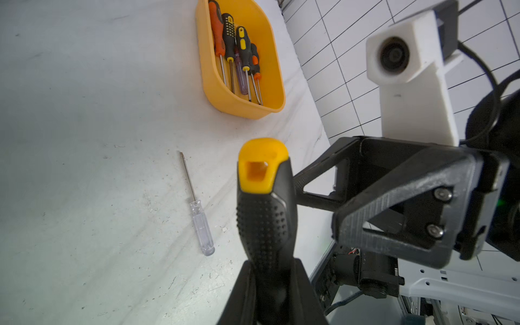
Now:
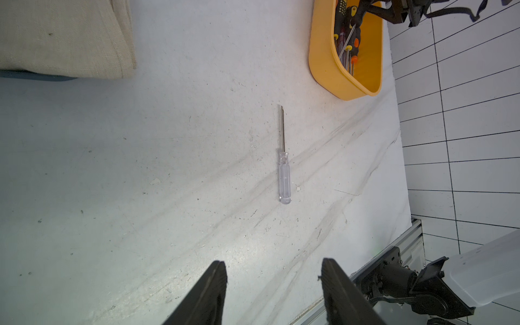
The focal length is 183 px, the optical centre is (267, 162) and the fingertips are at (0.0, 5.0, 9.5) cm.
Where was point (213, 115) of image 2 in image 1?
[83, 197]
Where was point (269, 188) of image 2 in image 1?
[187, 246]
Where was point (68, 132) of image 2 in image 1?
out of view
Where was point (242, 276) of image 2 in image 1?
out of view
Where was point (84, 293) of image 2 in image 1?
out of view
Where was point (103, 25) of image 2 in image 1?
out of view
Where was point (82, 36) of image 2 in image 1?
out of view
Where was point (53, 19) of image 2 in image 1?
out of view
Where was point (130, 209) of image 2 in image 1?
out of view
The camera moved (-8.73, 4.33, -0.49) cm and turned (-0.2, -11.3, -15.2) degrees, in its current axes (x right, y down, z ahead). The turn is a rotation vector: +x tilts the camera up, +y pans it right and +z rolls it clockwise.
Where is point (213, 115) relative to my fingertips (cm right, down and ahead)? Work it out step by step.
Match in image 1: (83, 197)
Lens distortion: small
Corrected for the turn = (83, 197) rotated by (0.2, 11.3, 15.2) degrees = (142, 153)
Disparity in x = 142 - 213 = -71 px
Pixels from centre = 142 - 267 = -125 px
Depth = (focal length * move right - pixels from centre * move ahead) / disparity = (183 * (-8.73) - (-125) * (-0.49)) / (-71) = (-1597.59 - 61.25) / (-71) = -1658.84 / (-71) = 23.4 cm
Right of the camera ~ -6.9 cm
Down from the camera ~ -5.7 cm
From the fingertips = (right, down, depth) - fingertips = (-6.9, -5.7, 23.4) - (0.0, 5.0, 9.5) = (-6.9, -10.7, 13.9) cm
Would closing now pinch that exact spot? no
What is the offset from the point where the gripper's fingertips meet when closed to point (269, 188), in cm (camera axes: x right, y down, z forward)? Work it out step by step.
Match in image 1: (187, 246)
Lens distortion: small
Corrected for the turn = (187, 246) rotated by (0.2, 11.3, 15.2) degrees = (210, 222)
Disparity in x = 210 - 269 = -59 px
Pixels from centre = 210 - 267 = -57 px
Depth = (focal length * move right - pixels from centre * move ahead) / disparity = (183 * (-8.73) - (-57) * (-0.49)) / (-59) = (-1597.59 - 27.93) / (-59) = -1625.52 / (-59) = 27.6 cm
Right of the camera ~ 0.4 cm
Down from the camera ~ 3.7 cm
From the fingertips = (right, down, depth) - fingertips = (0.4, 3.7, 27.6) - (0.0, 5.0, 9.5) = (0.4, -1.3, 18.1) cm
Would closing now pinch that exact spot? no
